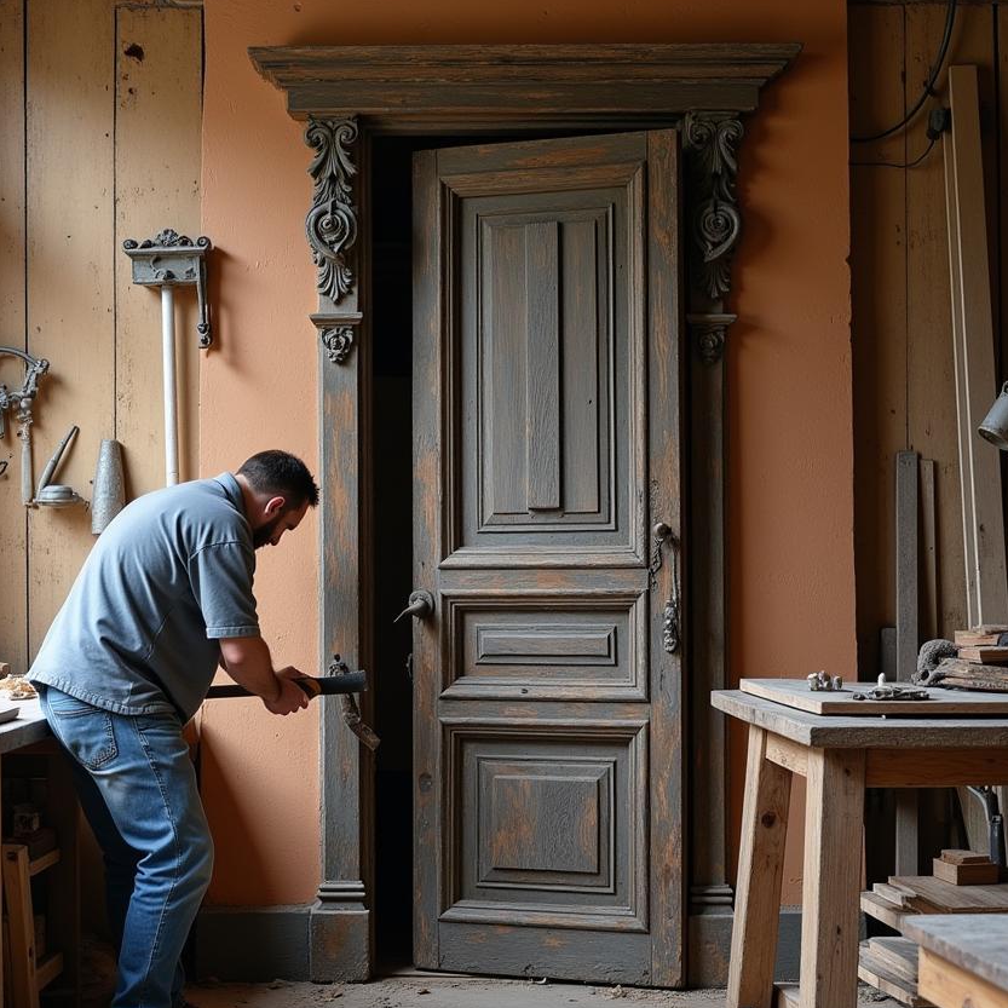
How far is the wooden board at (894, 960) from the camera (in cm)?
329.3
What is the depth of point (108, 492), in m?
4.480
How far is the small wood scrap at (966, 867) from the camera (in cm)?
352.1
